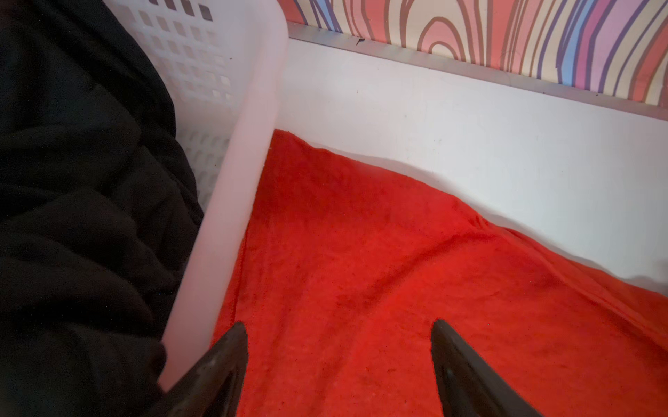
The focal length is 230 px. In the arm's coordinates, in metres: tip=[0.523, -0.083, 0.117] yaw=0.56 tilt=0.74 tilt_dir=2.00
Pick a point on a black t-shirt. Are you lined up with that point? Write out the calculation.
Black t-shirt: at (72, 216)
Where the gripper would land, going straight down: (318, 306)
Offset right in the image ≈ -0.110 m
Offset up in the image ≈ 0.047 m
Image right, in the arm's axes = (cos(yaw), sin(yaw)) = (cos(0.56), sin(0.56)) = (0.847, 0.531)
Image up, in the arm's axes = (-sin(yaw), cos(yaw)) = (-0.531, 0.847)
Move = offset right × image right + offset up × image up = -0.110 × (0.847, 0.531) + 0.047 × (-0.531, 0.847) = (-0.118, -0.019) m
New position = tip + move = (0.523, -0.083) + (-0.118, -0.019) = (0.405, -0.102) m
Distance to move = √((-0.118)² + (-0.019)²) = 0.120 m
Lined up (within 0.02 m)? 0.120 ≥ 0.02, so no
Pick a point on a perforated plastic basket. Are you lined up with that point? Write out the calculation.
Perforated plastic basket: at (231, 181)
Where the gripper would land, going straight down: (318, 306)
Offset right in the image ≈ -0.044 m
Offset up in the image ≈ 0.060 m
Image right, in the arm's axes = (cos(yaw), sin(yaw)) = (cos(0.56), sin(0.56)) = (0.847, 0.531)
Image up, in the arm's axes = (-sin(yaw), cos(yaw)) = (-0.531, 0.847)
Move = offset right × image right + offset up × image up = -0.044 × (0.847, 0.531) + 0.060 × (-0.531, 0.847) = (-0.069, 0.027) m
New position = tip + move = (0.523, -0.083) + (-0.069, 0.027) = (0.454, -0.056) m
Distance to move = √((-0.069)² + 0.027²) = 0.074 m
Lined up (within 0.02 m)? 0.074 ≥ 0.02, so no
